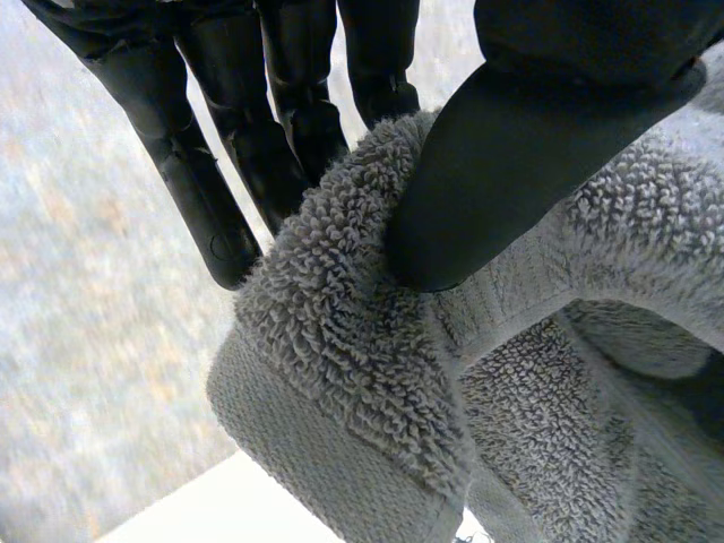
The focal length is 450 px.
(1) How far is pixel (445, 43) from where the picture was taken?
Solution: About 0.787m
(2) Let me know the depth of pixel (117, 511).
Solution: About 0.642m
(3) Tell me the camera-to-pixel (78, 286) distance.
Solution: About 0.615m
